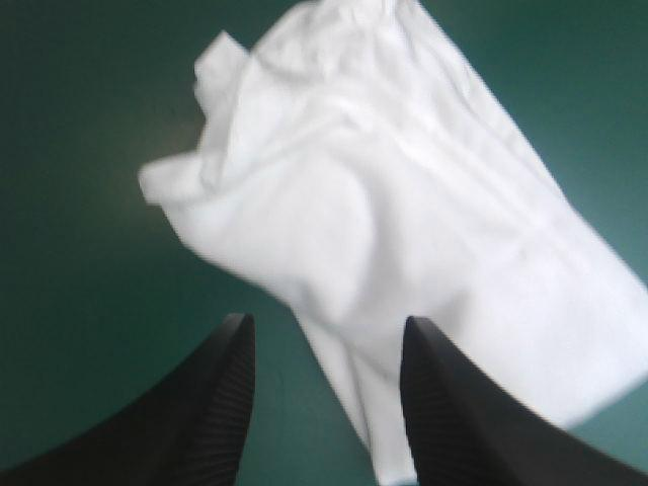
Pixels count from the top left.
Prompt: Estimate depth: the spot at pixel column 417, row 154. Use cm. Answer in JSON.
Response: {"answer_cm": 27.8}

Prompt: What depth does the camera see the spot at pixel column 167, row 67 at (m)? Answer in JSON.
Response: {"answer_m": 0.322}

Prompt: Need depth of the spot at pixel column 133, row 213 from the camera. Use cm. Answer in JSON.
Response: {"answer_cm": 30.8}

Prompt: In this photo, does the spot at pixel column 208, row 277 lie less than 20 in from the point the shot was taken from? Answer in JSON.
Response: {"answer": true}

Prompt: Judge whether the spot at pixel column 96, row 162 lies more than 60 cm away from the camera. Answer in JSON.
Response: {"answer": false}

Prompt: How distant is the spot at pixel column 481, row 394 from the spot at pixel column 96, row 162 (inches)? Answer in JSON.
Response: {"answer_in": 11.6}

